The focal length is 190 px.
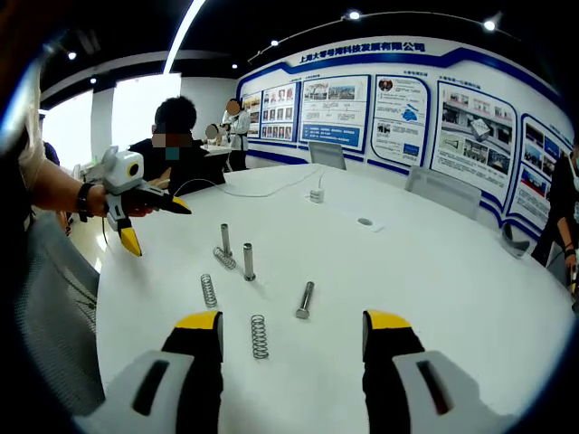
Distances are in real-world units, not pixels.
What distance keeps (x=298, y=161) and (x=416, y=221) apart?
109.22 inches

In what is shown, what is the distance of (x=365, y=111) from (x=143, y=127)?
428.9 centimetres

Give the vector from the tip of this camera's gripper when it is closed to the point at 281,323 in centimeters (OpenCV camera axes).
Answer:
(-1.8, 5.7, 7.9)

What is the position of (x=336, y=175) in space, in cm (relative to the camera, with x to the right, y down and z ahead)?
(22.6, -25.3, 97.1)

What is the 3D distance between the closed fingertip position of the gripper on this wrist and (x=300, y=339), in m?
0.091

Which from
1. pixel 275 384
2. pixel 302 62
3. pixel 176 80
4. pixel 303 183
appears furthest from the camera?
pixel 176 80

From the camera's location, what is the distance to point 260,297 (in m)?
0.240

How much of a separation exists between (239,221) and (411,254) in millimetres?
395

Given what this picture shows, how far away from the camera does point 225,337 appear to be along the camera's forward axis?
177 millimetres

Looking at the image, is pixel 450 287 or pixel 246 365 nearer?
pixel 246 365

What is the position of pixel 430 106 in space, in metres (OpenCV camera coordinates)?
(1.425, -1.224, 1.311)

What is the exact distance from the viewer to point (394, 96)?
156.8 centimetres

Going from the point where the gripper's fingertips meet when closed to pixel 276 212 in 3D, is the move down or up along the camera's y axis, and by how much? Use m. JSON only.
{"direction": "up", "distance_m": 0.089}

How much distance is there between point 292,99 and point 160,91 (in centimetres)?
306.6

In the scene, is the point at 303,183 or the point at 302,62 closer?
the point at 303,183

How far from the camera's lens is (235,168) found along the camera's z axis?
8.430 feet

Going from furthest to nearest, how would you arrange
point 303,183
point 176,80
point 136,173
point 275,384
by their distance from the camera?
point 176,80 > point 303,183 > point 136,173 > point 275,384

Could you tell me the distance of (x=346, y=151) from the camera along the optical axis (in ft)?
7.648

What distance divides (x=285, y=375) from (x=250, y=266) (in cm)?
15.4

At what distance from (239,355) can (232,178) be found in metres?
0.732

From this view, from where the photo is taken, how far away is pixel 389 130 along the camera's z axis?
1.791 m

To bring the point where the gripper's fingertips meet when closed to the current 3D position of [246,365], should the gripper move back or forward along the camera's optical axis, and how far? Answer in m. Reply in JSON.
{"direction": "forward", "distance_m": 0.024}

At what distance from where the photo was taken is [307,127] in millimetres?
2707

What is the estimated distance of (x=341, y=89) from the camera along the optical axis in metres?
2.036

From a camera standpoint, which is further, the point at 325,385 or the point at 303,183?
the point at 303,183

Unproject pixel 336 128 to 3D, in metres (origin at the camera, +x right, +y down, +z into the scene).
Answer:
(0.593, -1.290, 2.320)

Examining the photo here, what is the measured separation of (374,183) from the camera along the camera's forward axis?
0.893 metres
